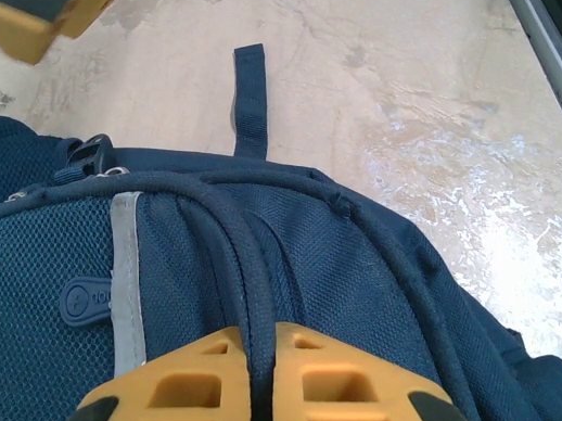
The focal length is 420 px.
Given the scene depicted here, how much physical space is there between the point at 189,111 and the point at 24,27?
163 millimetres

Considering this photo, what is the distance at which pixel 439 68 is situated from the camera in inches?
11.98

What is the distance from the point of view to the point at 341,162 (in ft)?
0.914

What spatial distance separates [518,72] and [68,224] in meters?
0.301

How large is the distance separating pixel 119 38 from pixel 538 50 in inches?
13.49

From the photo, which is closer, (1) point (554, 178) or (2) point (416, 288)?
(2) point (416, 288)

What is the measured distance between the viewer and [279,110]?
12.07 inches

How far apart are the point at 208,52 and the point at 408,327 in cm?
29.8

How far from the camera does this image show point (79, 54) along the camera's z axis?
0.372 meters

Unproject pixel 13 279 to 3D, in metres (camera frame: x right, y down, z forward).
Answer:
(-0.076, 0.020, 0.115)

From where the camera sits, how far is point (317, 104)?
0.304 m

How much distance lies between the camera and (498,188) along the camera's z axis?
0.837ft

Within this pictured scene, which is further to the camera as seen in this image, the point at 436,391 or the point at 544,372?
the point at 544,372

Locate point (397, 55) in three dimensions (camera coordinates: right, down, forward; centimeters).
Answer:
(8.7, -11.6, 31.6)

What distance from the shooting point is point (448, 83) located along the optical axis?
0.297 meters

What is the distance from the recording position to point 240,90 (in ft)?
1.031

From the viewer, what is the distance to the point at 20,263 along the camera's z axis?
11.6 centimetres

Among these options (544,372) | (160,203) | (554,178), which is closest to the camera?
(160,203)

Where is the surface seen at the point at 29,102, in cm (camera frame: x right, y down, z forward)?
(-22.0, -9.4, 35.1)

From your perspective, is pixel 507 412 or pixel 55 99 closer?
pixel 507 412

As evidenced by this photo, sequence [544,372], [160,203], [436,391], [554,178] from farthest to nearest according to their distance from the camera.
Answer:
[554,178] > [544,372] > [160,203] > [436,391]

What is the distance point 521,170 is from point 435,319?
181 mm

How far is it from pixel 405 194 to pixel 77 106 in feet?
0.883
